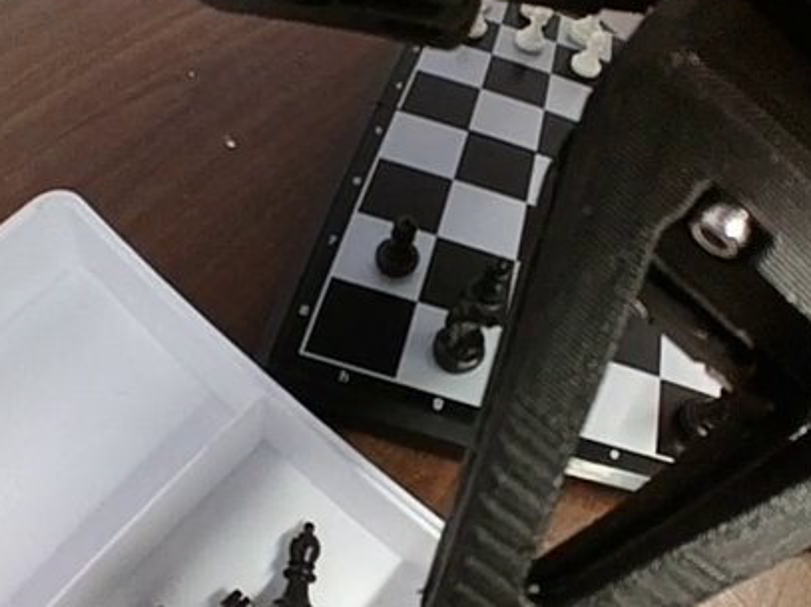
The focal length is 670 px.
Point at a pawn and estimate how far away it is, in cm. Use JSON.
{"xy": [395, 255], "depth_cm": 23.5}
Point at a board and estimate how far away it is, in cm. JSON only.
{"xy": [471, 122], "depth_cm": 28.6}
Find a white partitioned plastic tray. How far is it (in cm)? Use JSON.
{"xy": [46, 456], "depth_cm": 18.9}
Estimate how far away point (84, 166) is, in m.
0.248
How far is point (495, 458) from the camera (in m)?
0.073
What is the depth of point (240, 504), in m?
0.200
